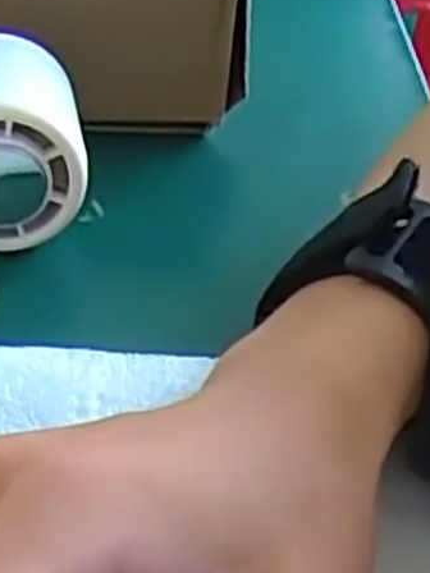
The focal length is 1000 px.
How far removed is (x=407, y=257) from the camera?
25.4 cm

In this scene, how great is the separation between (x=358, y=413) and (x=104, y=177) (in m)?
0.196

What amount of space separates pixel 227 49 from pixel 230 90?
1.7 centimetres

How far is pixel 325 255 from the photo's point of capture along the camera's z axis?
26.1cm

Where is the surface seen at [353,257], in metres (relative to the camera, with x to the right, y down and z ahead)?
(0.034, -0.007, 0.255)

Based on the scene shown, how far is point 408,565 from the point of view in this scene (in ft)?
0.844

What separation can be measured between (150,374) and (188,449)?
11.7 centimetres

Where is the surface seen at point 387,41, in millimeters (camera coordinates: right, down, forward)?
(79, -112, 493)

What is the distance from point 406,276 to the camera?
25.1 centimetres

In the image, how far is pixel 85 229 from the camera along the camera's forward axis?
37.2cm

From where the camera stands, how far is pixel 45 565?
153 mm

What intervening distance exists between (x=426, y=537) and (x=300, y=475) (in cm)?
8.9

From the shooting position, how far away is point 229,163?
0.416 meters

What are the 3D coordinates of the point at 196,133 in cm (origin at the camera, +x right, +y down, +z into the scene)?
(-0.8, -6.1, 41.9)

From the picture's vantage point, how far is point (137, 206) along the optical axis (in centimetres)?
38.8

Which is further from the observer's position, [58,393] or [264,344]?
[58,393]

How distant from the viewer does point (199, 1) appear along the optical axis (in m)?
0.392

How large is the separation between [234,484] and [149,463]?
0.056ft
